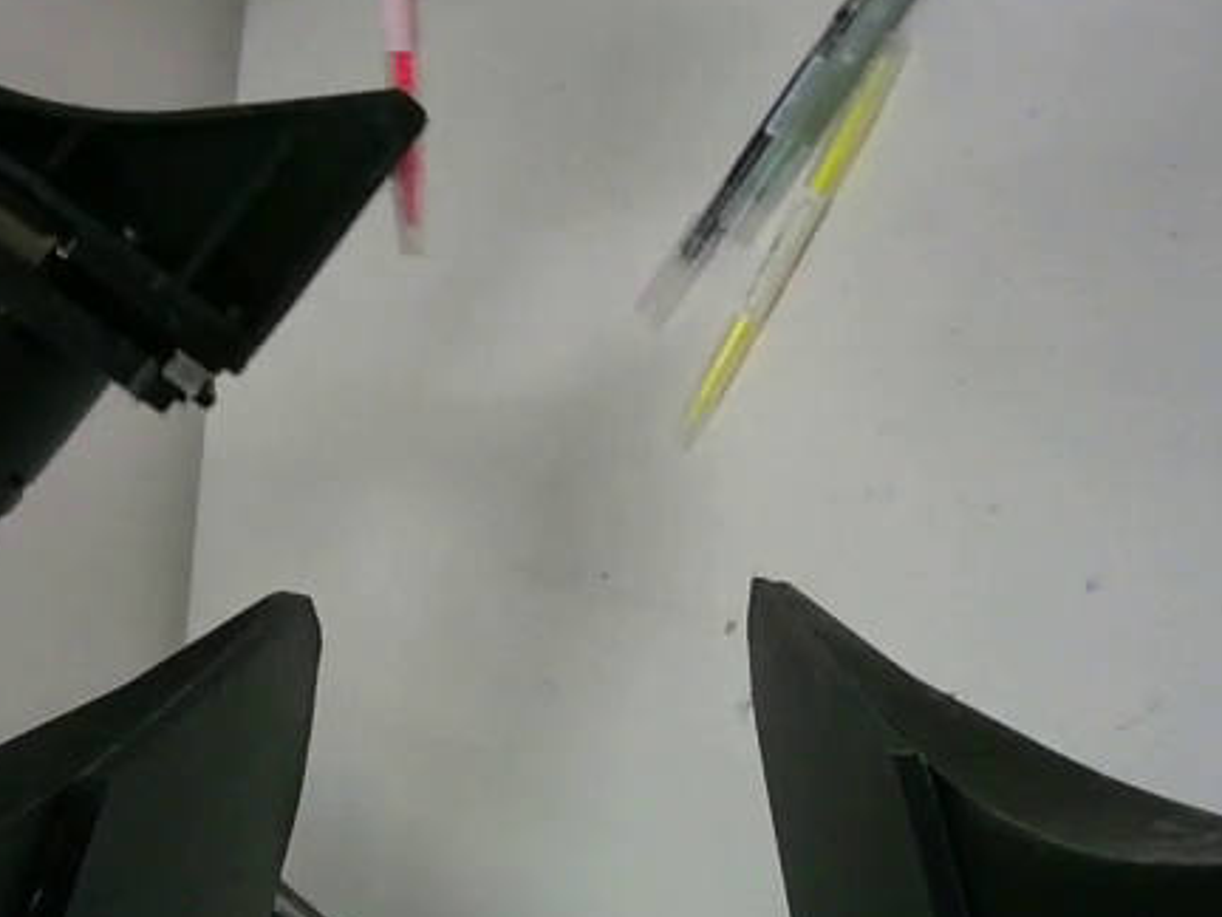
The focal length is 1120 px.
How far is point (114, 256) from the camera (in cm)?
25.6
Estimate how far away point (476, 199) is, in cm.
53.7
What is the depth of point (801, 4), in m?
0.381
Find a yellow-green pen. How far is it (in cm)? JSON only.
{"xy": [852, 125], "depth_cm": 35.4}
